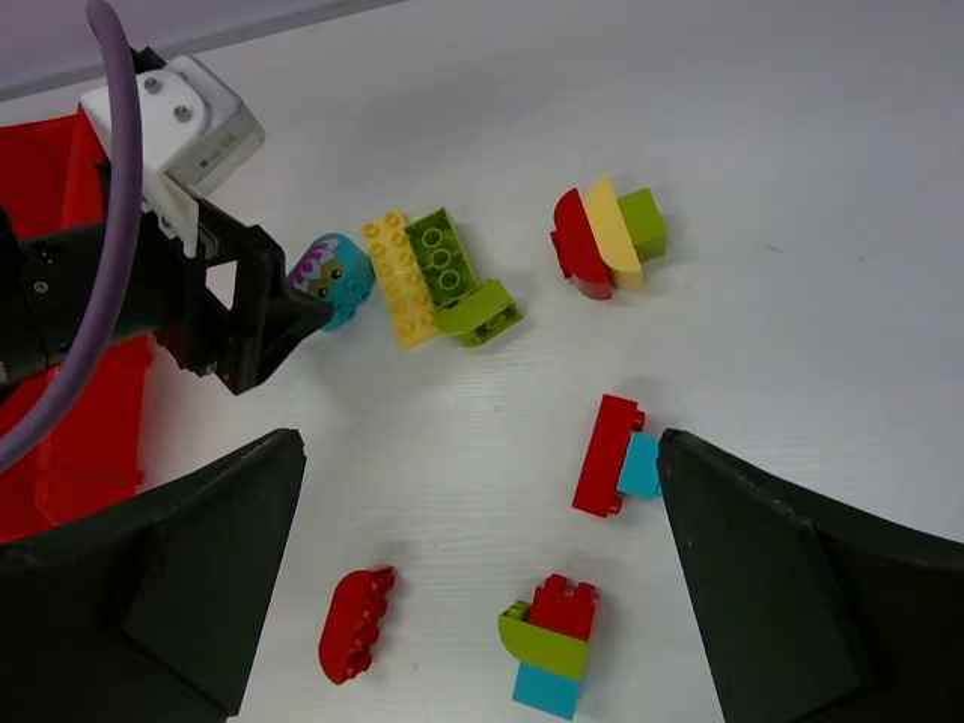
Prompt: If the gripper were lined up over the yellow lego located at (389, 249) but meant to reach the green lego located at (640, 214), which way should it shift in the image, left or right?
Response: Right.

Prompt: Should I advise someone starting from the green lego located at (640, 214) to search to the right in the image for the yellow lego located at (389, 249)?
Response: No.

